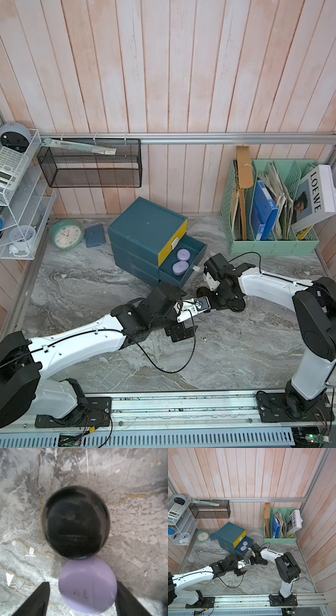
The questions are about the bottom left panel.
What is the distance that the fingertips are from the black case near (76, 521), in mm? 63 mm
